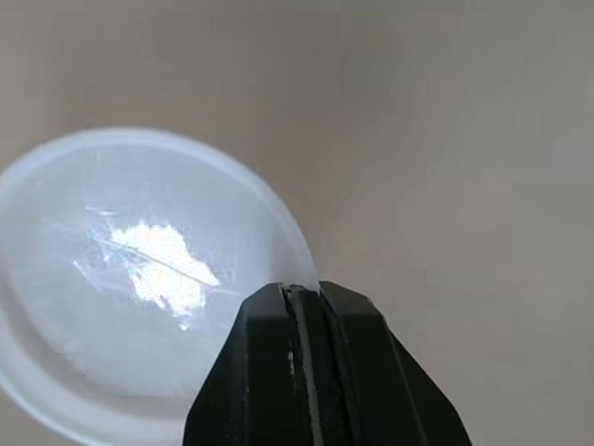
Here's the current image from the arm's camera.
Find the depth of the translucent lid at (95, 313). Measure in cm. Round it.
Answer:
about 11cm
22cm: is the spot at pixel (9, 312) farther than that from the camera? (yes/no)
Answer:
no
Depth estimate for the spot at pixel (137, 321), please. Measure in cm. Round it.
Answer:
about 11cm
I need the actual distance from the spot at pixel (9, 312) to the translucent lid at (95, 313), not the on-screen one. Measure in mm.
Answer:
about 16mm
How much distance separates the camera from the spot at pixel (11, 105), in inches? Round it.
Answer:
about 4in
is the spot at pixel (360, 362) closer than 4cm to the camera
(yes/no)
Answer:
no
